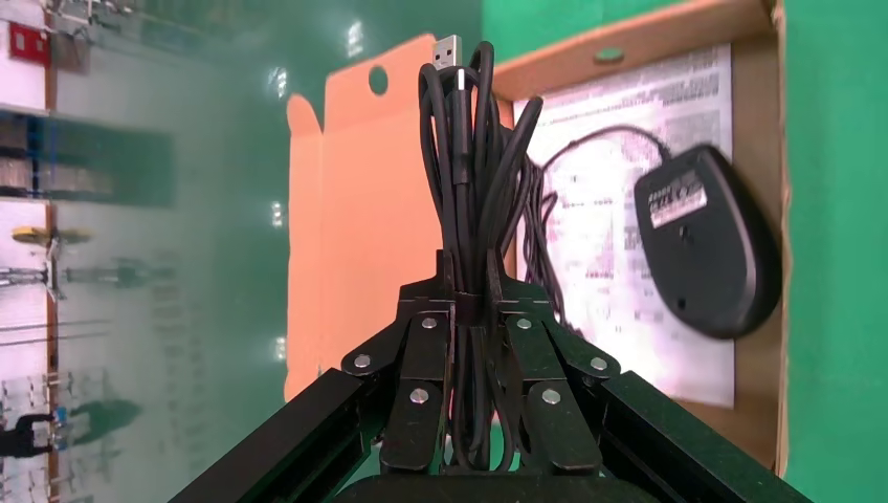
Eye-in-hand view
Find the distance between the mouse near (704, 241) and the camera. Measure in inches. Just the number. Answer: 9.7
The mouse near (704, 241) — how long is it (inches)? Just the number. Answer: 4.1
